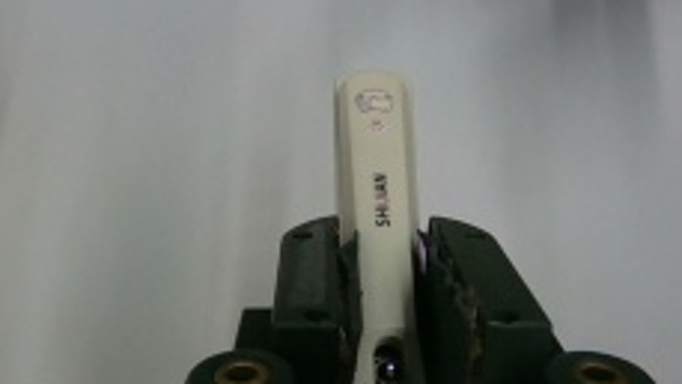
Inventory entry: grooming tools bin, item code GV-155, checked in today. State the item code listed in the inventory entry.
Item code GV-155
From this vantage point, how far off is point (x=617, y=239)? Roughly is fine.
Around 24 centimeters.
Using depth, how far is point (x=528, y=230) from the slim cream-white nail clipper at pixel (x=376, y=150)? Roughly is fine.
About 16 centimeters.
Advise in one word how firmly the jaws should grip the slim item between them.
Gently
Report the depth value at point (x=144, y=84). Roughly is fine.
About 28 centimeters from the camera.
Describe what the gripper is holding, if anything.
The gripper is holding a slim cream-coloured item with dark lettering between its jaws.
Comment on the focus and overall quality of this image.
The image is soft and low in resolution, with a blurred pale grey background.
Would you say the slim cream-white nail clipper at pixel (x=376, y=150) sits under 6.7 centimeters away from the camera? Write 1 for yes and 0 for no.
0
